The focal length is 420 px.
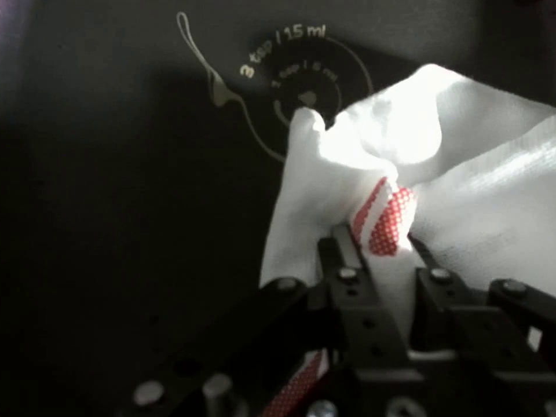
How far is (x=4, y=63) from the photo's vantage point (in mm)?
176

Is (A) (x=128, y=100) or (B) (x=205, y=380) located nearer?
(B) (x=205, y=380)

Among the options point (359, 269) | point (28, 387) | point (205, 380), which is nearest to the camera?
point (205, 380)

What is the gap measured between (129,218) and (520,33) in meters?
0.194

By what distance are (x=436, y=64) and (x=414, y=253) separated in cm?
9.4

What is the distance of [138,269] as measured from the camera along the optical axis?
17.8cm

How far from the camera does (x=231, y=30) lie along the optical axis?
0.181 m

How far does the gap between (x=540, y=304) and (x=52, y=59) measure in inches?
7.74

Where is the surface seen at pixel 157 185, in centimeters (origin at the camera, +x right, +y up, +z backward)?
(-5.1, 1.0, -18.0)

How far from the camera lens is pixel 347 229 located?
163 millimetres

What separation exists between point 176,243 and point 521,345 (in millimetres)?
131

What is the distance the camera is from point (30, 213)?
17.6 cm

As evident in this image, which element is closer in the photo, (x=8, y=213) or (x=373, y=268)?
(x=373, y=268)

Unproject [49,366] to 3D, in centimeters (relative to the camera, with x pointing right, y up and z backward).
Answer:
(-9.3, -6.4, -17.5)

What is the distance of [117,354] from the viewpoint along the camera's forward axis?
177 mm

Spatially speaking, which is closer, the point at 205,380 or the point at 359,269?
the point at 205,380

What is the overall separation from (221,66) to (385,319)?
129 mm

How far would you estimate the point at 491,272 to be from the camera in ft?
0.553

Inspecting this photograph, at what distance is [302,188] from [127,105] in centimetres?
8.2

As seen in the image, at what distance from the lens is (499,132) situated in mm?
185

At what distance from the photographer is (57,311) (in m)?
0.176

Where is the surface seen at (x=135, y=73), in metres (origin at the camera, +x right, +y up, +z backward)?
(-0.059, 0.057, -0.179)

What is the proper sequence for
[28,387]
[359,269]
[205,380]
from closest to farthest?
[205,380]
[359,269]
[28,387]
